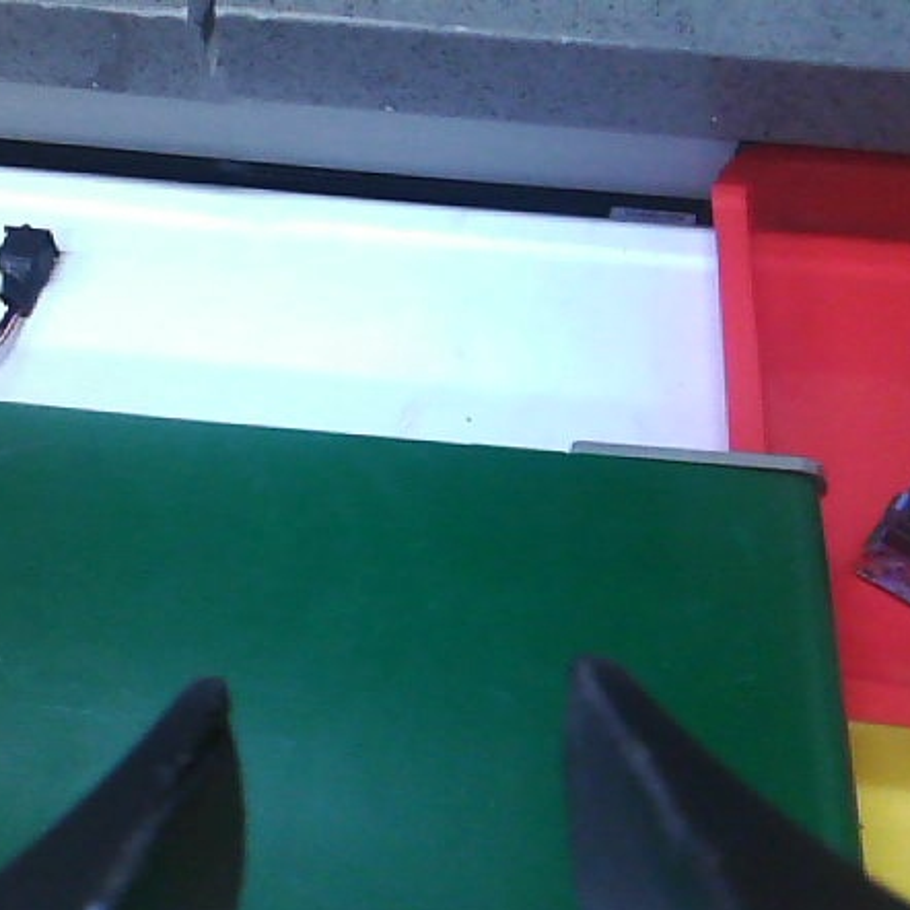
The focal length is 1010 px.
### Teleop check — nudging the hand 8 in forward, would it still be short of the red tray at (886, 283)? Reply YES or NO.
YES

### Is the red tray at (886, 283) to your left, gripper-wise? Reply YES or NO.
NO

